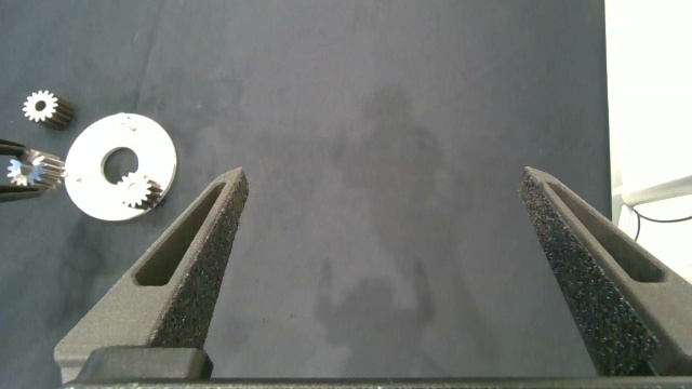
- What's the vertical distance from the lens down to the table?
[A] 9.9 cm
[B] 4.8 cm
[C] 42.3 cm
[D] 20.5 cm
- [C]
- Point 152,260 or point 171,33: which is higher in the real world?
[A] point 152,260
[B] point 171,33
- [A]
